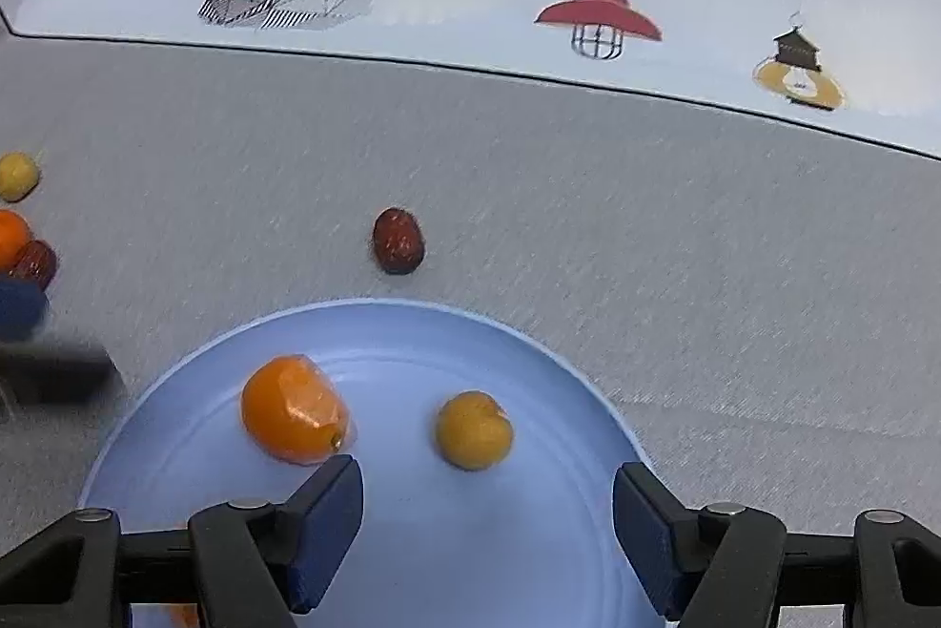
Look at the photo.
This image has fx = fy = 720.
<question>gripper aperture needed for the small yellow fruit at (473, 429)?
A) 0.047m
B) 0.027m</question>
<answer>B</answer>
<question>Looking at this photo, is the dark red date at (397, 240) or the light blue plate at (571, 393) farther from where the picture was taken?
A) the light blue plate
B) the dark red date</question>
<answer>B</answer>
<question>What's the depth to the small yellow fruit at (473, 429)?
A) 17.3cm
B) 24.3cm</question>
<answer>B</answer>
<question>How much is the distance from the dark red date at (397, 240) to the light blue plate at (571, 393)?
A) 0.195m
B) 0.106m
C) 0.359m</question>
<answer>B</answer>
